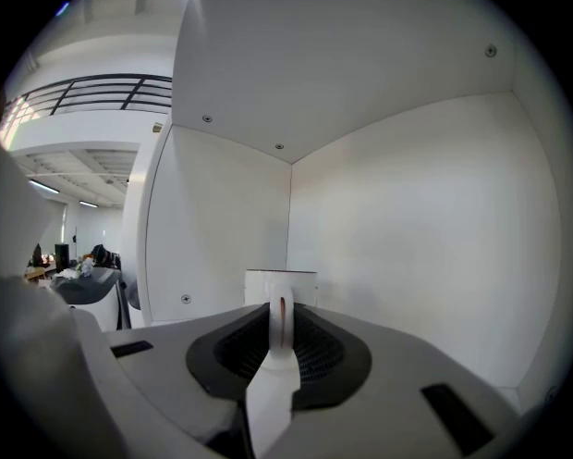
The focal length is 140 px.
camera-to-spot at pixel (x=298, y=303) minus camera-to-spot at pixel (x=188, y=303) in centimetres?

-6.2

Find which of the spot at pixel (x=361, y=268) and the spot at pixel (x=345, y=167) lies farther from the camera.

spot at pixel (x=345, y=167)

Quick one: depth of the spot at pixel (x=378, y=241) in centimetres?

15.0

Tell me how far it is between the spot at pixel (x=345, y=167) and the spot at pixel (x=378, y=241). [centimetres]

11.6

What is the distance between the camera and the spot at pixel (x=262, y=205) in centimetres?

25.0

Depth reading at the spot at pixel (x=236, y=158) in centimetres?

21.8

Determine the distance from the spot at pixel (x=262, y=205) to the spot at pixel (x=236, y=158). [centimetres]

9.6

